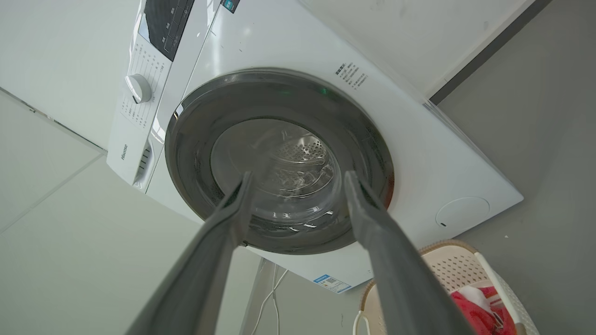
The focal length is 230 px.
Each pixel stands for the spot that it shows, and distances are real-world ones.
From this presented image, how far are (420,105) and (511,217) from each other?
37.6 cm

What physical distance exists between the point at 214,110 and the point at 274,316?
112.3 centimetres

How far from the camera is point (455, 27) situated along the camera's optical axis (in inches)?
30.47

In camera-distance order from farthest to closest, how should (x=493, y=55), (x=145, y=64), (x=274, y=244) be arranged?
(x=493, y=55), (x=274, y=244), (x=145, y=64)

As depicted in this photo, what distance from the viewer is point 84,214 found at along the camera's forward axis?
3.482 feet

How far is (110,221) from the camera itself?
1.105m

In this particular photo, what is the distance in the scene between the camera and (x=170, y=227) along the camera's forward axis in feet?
4.127

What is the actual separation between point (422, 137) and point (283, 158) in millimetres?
295

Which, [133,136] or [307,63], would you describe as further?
[133,136]

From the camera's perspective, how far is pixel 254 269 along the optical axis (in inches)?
56.58

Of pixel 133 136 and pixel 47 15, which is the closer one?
pixel 133 136

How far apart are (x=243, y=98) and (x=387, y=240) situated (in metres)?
0.367

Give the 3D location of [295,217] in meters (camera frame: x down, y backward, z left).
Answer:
(0.141, -0.626, 0.000)

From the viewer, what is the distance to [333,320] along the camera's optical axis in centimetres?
80.2

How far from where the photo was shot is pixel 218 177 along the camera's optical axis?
0.569 meters

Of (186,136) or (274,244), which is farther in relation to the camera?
(274,244)

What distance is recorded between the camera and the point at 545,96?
1.871 feet

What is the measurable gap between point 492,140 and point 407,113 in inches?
17.57

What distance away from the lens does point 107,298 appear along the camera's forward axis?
3.165 feet

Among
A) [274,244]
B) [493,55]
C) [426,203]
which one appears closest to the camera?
[426,203]

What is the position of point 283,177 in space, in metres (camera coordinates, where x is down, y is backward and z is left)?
(0.029, -0.587, 0.032)

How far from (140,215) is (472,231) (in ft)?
4.650

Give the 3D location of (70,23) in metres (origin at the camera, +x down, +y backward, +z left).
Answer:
(-0.613, -0.927, 0.964)
